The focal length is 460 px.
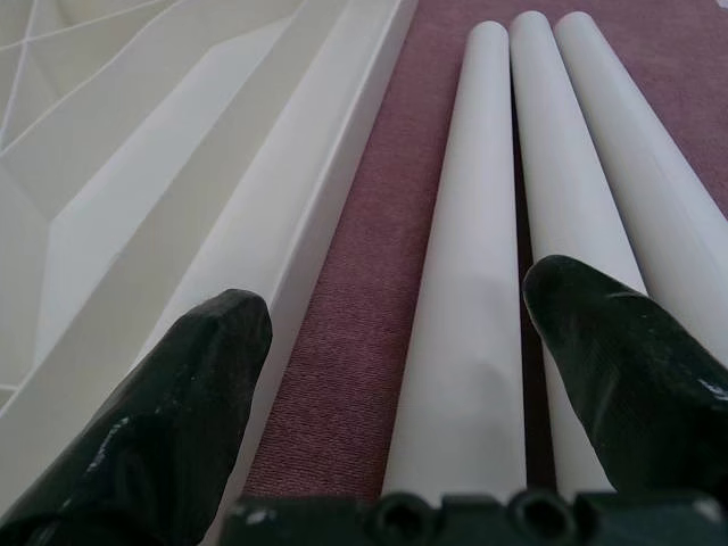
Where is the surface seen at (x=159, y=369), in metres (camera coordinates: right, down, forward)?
(-0.029, 0.015, 0.065)

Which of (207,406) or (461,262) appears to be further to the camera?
(461,262)

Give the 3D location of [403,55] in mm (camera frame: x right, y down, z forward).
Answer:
(26, -142, 306)

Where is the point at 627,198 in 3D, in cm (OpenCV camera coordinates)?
(10.3, -2.7, 17.9)

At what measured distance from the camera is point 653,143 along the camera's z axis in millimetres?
191

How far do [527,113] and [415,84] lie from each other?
0.288ft

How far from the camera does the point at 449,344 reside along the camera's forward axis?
12.6cm

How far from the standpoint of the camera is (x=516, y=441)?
4.35 inches

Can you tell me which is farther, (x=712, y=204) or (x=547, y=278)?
(x=712, y=204)

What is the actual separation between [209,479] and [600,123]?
0.220 meters

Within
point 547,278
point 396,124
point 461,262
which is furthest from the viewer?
point 396,124

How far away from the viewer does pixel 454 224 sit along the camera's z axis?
0.157 m

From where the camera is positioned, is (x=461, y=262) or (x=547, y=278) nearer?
(x=547, y=278)

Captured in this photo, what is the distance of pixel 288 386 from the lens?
14.3 cm

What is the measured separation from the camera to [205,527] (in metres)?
0.068

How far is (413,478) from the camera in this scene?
107 mm

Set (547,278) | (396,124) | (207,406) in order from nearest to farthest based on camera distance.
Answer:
(207,406) < (547,278) < (396,124)

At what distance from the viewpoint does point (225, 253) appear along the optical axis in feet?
0.465

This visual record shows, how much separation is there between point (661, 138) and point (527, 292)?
143 mm

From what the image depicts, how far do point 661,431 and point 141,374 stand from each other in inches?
2.83

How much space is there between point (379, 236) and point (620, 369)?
12.9cm

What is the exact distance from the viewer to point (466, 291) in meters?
0.137

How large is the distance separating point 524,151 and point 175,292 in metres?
0.157
